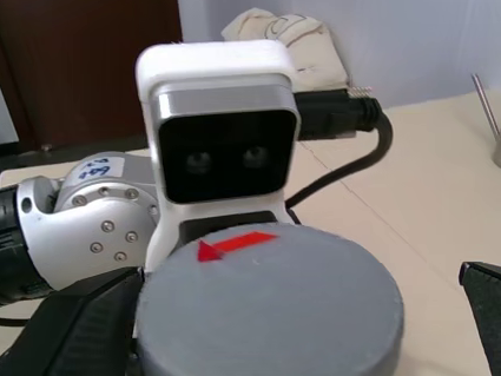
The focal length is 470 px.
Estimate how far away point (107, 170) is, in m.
0.208
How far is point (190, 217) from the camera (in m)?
0.156
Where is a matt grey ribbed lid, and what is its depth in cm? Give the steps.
Position in the image: (269, 341)
Endpoints: (139, 331), (401, 331)
Apparent span = 401 - 139 = 262 px
Real span: about 4.0 cm
Distance from the camera = focal length * real span / apparent span = 470 * 4.0 / 262 = 7.2 cm
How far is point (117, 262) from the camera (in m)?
0.211
